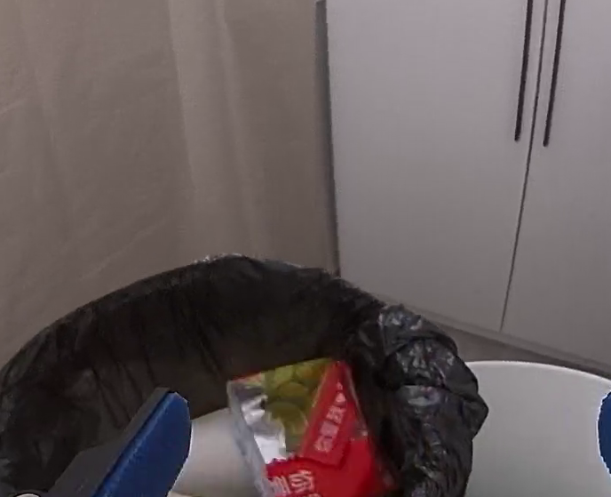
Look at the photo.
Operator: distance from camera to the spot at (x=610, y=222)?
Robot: 106.6 cm
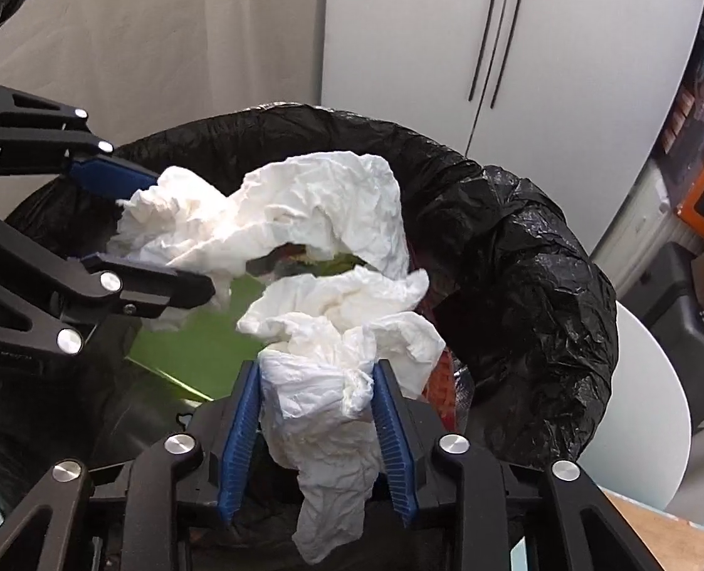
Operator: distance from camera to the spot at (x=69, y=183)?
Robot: 14.3 cm
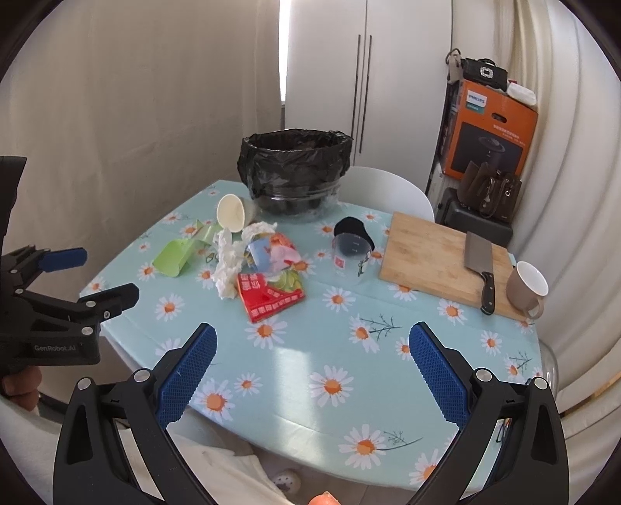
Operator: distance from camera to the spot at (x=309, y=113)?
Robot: 133.5 cm
